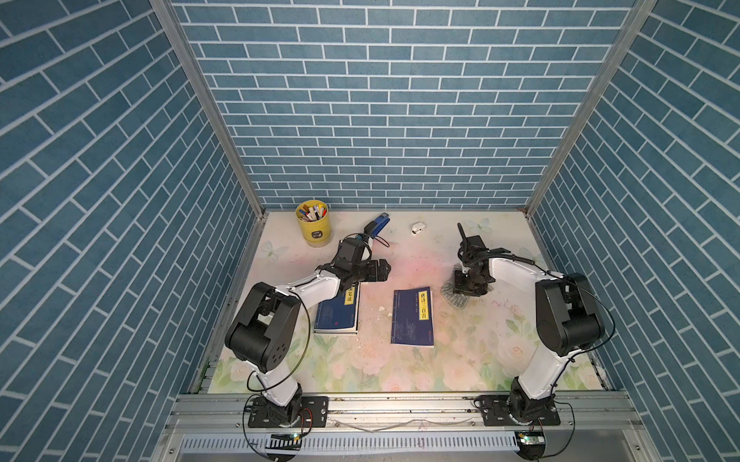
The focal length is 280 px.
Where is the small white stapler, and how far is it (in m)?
(417, 228), 1.135 m
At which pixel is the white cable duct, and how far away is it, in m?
(464, 441), 0.716 m
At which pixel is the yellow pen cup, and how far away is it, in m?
(312, 215), 1.050 m
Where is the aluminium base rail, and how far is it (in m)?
(187, 412), 0.769 m
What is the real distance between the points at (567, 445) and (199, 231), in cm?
116.2
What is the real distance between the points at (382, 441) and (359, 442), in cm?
5.6
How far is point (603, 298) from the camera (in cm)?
86.2
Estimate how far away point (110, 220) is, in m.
0.580
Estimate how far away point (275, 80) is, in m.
0.853
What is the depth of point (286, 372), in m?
0.598
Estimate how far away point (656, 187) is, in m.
0.692
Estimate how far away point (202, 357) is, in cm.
88.4
